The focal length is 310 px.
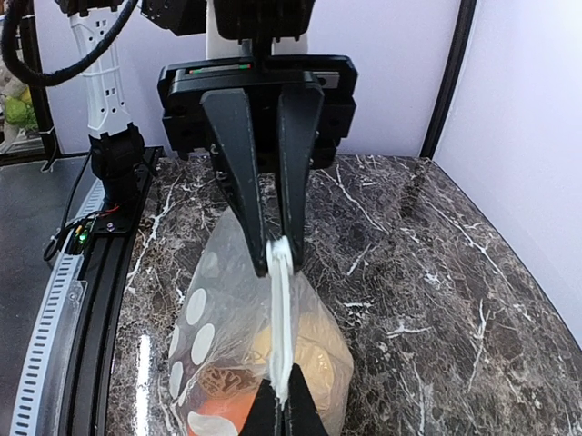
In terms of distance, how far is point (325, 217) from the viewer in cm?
54.4

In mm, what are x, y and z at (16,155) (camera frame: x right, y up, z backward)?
(-715, 169, -614)

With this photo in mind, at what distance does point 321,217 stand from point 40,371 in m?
0.492

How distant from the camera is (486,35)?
21.34 inches

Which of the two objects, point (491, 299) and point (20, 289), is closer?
point (20, 289)

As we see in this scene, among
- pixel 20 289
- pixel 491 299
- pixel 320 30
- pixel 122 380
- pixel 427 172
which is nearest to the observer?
pixel 122 380

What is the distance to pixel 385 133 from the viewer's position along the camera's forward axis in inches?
30.85

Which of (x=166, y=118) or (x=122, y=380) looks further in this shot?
(x=122, y=380)

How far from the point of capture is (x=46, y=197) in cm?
51.2

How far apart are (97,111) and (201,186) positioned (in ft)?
0.823

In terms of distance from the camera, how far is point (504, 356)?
33.7 cm

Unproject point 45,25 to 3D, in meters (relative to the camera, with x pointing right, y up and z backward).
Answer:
(-0.520, 0.422, -0.451)

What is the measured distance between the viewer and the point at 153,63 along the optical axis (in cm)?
57.9

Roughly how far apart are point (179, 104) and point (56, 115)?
702 mm

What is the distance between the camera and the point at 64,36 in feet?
1.582

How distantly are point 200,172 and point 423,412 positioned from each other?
574mm

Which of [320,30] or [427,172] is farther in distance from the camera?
[427,172]

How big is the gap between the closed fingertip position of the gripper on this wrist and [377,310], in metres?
0.340

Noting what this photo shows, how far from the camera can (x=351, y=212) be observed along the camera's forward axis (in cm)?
56.6

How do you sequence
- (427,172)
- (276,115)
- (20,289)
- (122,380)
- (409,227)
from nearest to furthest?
1. (276,115)
2. (122,380)
3. (20,289)
4. (409,227)
5. (427,172)

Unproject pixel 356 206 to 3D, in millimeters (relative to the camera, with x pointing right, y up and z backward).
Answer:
(141, 23, -580)

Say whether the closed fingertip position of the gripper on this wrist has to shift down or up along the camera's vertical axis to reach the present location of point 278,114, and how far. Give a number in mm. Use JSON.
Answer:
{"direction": "up", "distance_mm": 96}

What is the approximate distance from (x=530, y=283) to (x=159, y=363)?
622mm

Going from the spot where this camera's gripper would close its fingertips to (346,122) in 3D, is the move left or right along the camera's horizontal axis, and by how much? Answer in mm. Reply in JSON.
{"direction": "right", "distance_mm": 36}

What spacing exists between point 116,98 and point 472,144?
75.8 cm

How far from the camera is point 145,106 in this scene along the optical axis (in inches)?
25.11

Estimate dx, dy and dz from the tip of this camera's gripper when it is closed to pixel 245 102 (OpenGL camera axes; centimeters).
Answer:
(-1.6, 10.1, -3.0)
